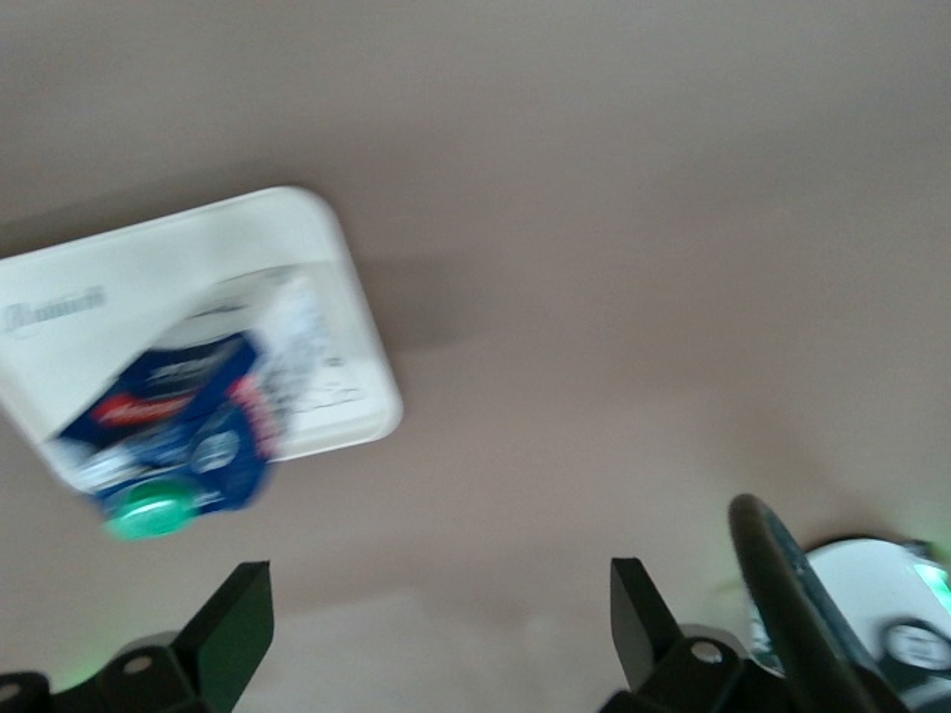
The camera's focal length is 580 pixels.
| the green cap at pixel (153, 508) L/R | left |
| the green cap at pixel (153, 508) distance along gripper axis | 4 in |
